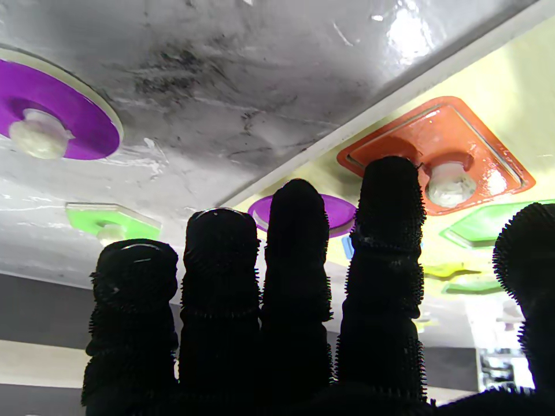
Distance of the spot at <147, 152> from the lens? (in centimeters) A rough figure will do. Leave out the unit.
11
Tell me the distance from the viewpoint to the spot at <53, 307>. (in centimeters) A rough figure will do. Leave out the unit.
35
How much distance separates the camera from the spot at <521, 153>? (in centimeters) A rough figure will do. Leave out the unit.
9
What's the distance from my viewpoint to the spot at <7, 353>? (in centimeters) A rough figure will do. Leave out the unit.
32
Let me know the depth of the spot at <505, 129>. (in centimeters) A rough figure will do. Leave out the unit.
8
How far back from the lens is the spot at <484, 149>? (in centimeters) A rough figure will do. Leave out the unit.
9
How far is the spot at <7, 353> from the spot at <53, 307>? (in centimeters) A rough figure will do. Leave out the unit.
5
